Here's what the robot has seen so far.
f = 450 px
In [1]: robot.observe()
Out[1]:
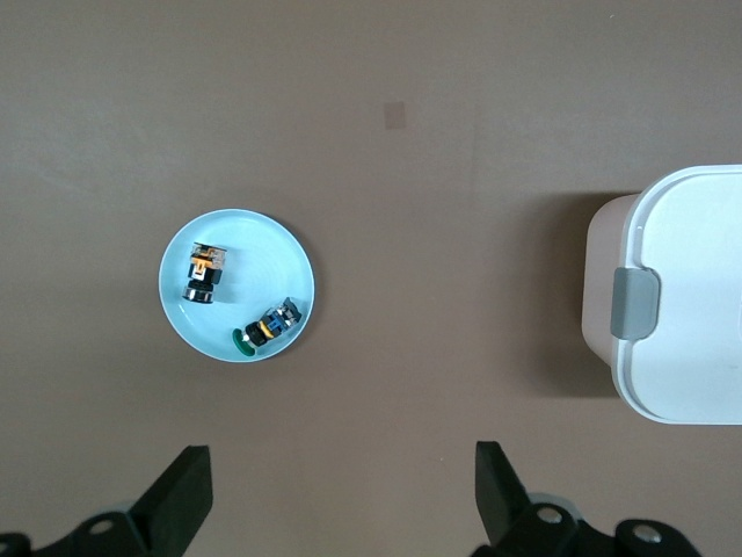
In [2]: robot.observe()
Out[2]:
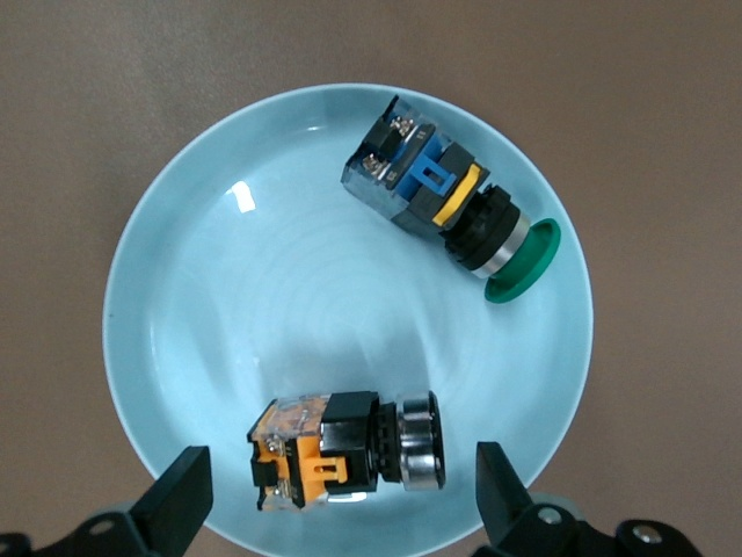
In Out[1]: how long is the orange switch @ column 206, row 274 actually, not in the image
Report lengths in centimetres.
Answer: approximately 6.6 cm
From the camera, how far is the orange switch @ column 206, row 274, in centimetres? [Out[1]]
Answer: approximately 51.2 cm
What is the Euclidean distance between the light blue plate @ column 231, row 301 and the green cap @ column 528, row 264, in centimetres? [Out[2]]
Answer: approximately 11.6 cm
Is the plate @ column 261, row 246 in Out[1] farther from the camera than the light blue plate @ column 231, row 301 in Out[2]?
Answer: yes
